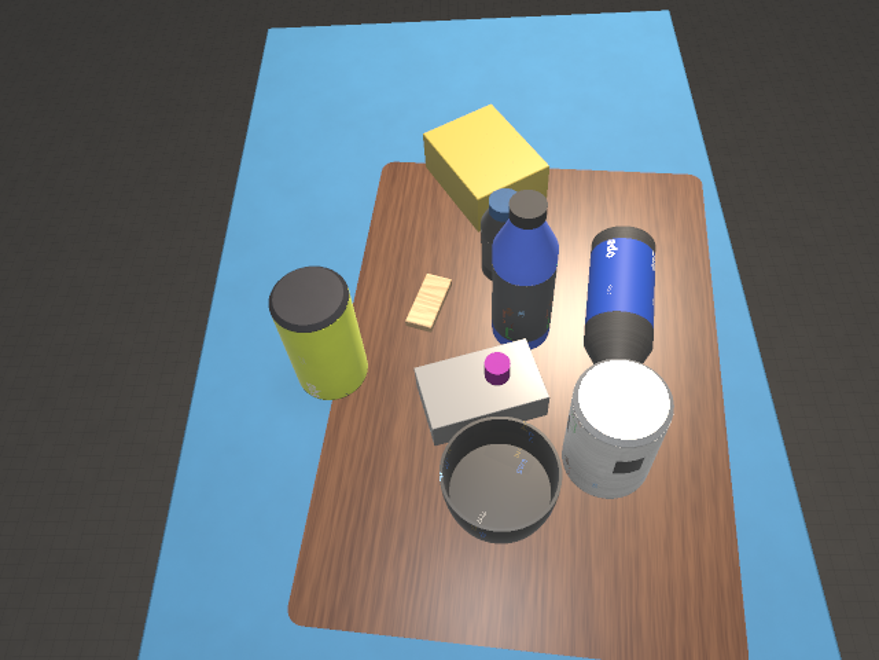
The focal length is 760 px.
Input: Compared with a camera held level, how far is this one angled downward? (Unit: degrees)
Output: 57
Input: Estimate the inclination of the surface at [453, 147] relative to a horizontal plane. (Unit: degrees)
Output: 0
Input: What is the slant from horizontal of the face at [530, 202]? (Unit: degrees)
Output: 0
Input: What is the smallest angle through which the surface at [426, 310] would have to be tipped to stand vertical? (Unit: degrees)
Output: 90
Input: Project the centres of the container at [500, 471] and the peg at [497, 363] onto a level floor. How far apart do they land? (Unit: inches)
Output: 4
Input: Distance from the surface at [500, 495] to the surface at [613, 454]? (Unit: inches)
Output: 5
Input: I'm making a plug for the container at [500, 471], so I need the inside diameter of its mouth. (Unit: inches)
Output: 4
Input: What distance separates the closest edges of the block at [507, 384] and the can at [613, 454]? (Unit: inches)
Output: 1
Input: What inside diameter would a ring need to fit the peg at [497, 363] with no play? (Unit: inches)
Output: 1
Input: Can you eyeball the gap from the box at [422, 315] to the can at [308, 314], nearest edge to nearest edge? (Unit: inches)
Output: 2
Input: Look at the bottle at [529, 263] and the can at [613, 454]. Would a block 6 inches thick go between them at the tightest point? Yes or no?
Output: No.
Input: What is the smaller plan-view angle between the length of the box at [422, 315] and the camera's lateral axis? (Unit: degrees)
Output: 70
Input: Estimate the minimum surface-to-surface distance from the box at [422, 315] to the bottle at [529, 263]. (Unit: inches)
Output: 2
